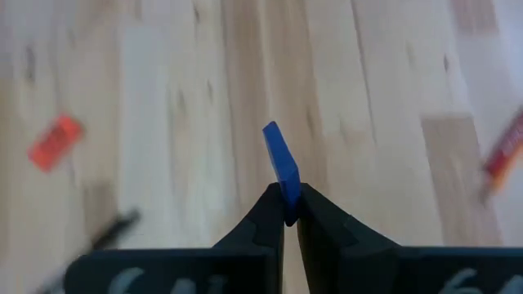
With a barrier placed midway between the orange-red eraser @ 51,147 and the blue eraser @ 283,163, which side of it in the image, left or right, would the arm reach to grab the blue eraser @ 283,163?
a) right b) left
Answer: a
If you extend the line from the orange-red eraser @ 51,147 through the blue eraser @ 283,163 beyond the blue eraser @ 283,163, does it keep heading left or right horizontally?
a) left b) right
Answer: b
A rangefinder aimed at the blue eraser @ 283,163 accidentally measured the orange-red eraser @ 51,147 instead. Is the resulting reading for the blue eraser @ 283,163 too low or too high?
a) too high b) too low
Answer: a
